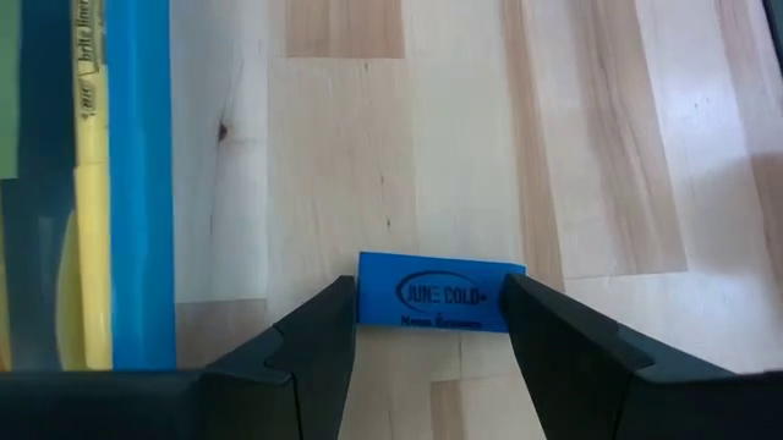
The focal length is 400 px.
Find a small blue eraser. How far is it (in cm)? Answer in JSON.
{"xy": [442, 293], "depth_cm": 10.7}
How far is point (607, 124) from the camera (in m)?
0.130
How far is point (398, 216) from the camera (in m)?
0.115
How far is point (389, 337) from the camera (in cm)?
10.8
